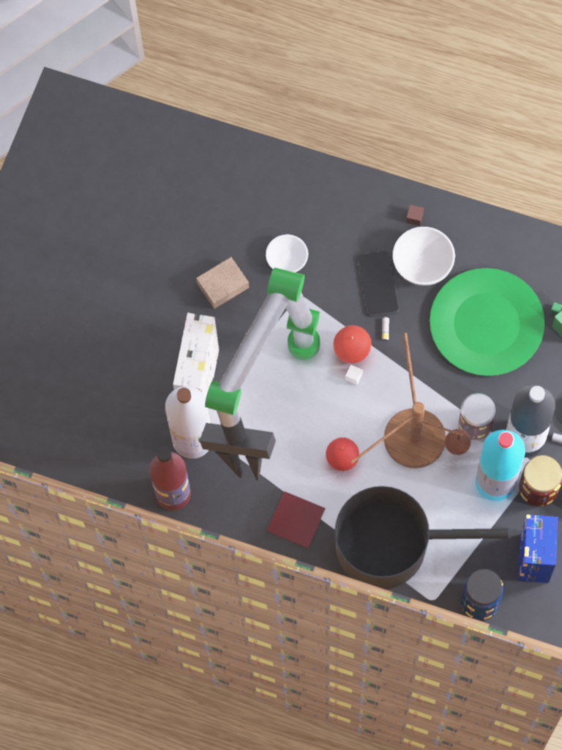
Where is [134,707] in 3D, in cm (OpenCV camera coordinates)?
(-36.8, 83.4, 568.2)

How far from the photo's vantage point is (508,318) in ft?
16.540

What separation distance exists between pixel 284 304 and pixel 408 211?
786mm

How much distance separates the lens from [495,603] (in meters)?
4.702

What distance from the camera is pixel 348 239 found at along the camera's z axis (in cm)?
511.5

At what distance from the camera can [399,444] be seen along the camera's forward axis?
4939 millimetres

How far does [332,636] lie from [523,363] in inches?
30.36

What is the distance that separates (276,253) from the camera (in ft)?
16.735

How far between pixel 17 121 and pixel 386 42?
1043 millimetres

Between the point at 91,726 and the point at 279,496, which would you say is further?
the point at 91,726

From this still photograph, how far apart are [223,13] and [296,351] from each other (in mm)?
1642

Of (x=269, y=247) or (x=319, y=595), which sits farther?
(x=269, y=247)

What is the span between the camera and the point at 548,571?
15.601ft

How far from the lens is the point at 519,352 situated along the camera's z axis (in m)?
5.006

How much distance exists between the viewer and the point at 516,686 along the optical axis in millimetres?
4538

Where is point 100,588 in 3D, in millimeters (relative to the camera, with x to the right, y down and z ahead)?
(-402, 475, 5043)

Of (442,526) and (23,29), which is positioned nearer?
(442,526)
